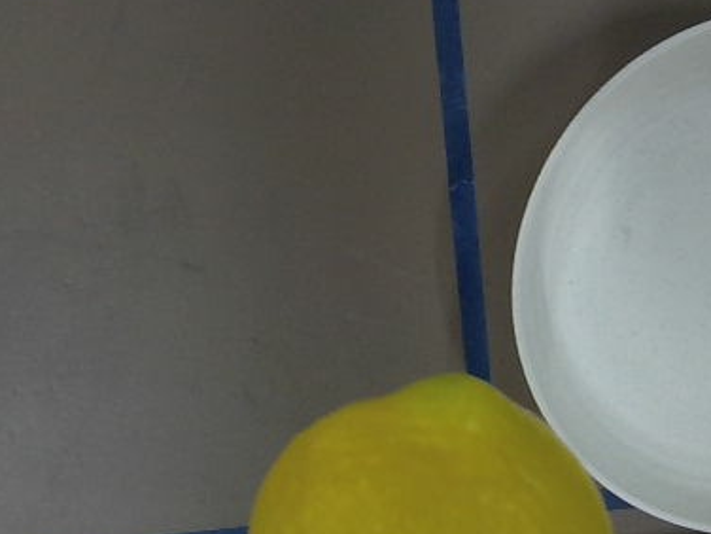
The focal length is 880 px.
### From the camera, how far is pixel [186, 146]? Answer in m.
It's about 0.335 m away.

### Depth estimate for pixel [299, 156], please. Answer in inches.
Close to 13.3 in.

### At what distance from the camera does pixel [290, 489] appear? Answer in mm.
I'd say 148 mm.

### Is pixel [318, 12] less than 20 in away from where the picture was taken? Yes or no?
yes

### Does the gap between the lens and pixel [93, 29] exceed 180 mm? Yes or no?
yes

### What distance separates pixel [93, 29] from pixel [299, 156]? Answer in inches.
About 3.5 in.

